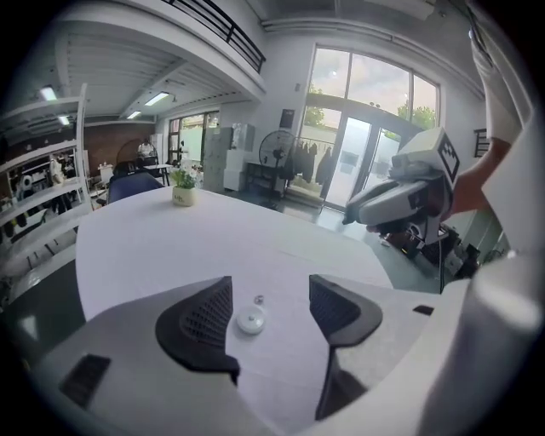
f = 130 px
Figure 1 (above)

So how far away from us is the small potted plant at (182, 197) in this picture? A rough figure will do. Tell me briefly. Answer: Roughly 0.5 m from the viewpoint.
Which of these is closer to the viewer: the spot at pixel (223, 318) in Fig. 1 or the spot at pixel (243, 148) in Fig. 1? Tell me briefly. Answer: Pretty sure it's the spot at pixel (223, 318) in Fig. 1.
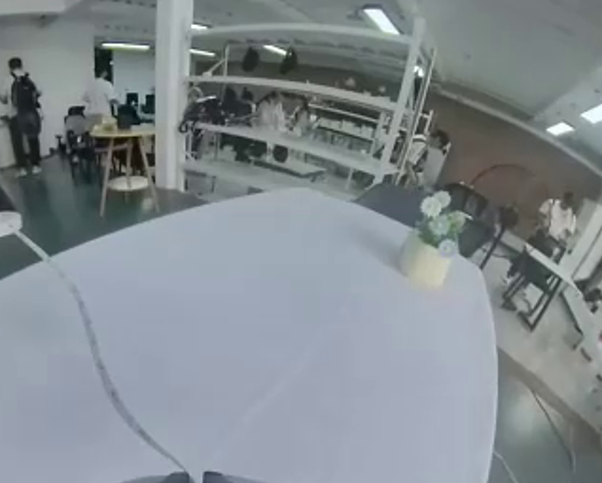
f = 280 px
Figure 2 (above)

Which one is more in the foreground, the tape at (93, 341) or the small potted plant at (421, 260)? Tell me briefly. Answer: Closer: the tape
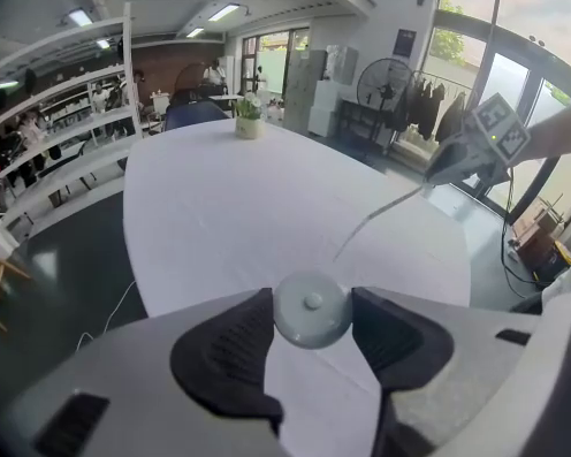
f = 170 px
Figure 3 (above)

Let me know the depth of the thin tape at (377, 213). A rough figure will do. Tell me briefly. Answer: Maybe 0.4 m.
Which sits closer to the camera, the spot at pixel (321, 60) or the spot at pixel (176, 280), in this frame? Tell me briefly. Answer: The spot at pixel (176, 280).
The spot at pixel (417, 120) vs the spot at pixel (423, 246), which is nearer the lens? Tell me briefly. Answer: That would be the spot at pixel (423, 246).
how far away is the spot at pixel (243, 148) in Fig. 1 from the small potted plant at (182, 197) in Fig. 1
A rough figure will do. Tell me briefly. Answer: Looks like 3.1 m.
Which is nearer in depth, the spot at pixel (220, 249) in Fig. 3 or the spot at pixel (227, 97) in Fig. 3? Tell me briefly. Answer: I'd say the spot at pixel (220, 249) in Fig. 3.
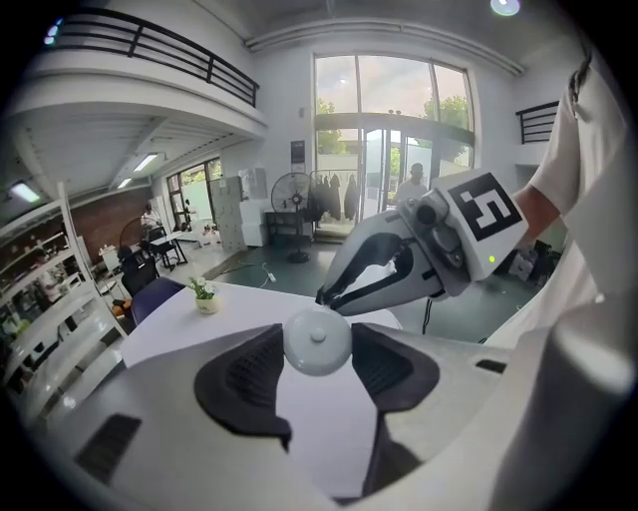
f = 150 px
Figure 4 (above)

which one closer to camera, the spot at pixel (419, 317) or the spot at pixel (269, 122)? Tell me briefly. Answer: Should be the spot at pixel (419, 317).
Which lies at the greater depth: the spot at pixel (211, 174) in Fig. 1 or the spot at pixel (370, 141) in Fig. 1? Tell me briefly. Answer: Farther: the spot at pixel (211, 174) in Fig. 1
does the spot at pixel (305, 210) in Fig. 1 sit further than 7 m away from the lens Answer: no
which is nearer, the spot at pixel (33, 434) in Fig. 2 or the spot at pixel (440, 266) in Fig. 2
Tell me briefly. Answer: The spot at pixel (33, 434) in Fig. 2 is the nearer one.
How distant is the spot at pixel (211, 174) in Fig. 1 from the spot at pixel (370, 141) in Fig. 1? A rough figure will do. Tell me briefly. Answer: Somewhere around 4.5 m.
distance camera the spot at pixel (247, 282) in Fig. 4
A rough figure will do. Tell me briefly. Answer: About 2.2 m.
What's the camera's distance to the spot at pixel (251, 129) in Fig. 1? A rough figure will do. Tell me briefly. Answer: About 3.1 m from the camera.
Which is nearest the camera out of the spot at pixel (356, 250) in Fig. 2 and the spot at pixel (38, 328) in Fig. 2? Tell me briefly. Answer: I'd say the spot at pixel (38, 328) in Fig. 2.
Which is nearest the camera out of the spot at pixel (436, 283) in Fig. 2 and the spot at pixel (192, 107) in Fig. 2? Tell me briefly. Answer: Pretty sure it's the spot at pixel (436, 283) in Fig. 2.
